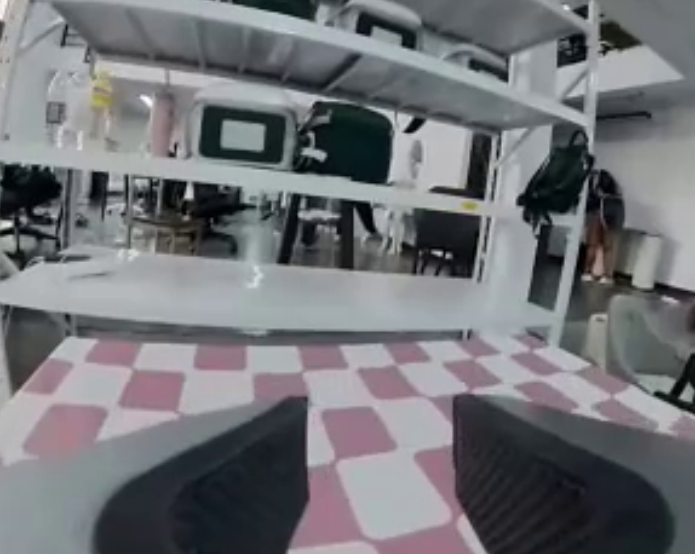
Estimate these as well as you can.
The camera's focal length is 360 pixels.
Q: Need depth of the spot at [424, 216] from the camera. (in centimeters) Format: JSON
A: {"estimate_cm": 230.4}
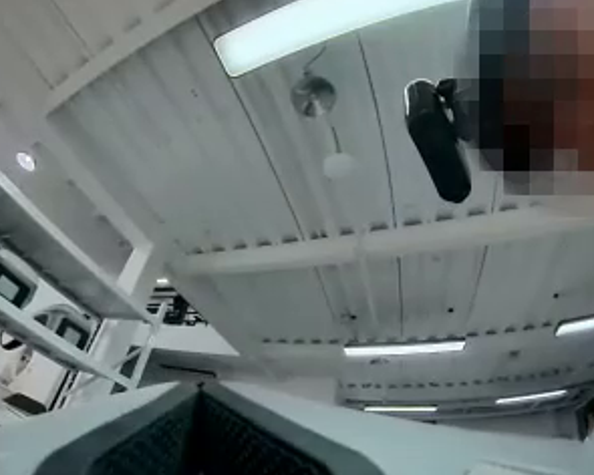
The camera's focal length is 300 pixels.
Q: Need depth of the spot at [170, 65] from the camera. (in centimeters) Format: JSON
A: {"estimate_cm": 156.9}
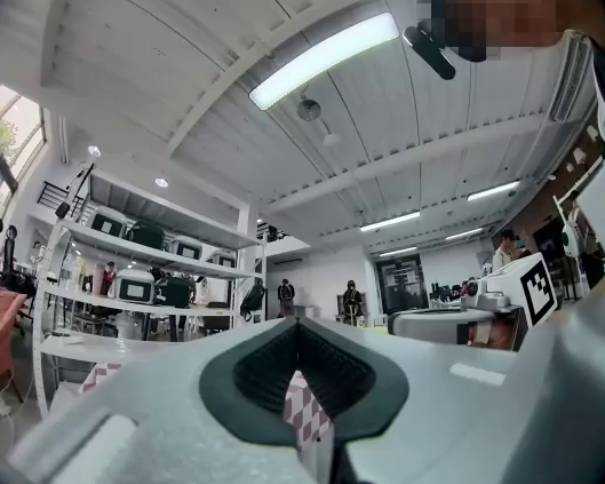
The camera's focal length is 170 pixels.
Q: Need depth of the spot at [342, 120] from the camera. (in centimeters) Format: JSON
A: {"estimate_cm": 169.6}
